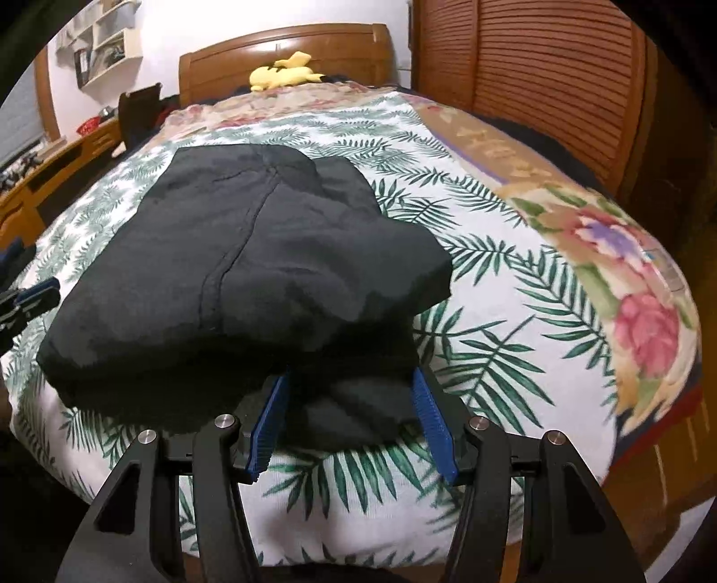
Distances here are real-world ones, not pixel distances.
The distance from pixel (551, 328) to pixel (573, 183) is 12.8 inches.
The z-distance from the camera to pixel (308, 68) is 48.3 inches.
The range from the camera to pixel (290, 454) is 4.6 inches.
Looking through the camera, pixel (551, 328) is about 5.7 inches away.
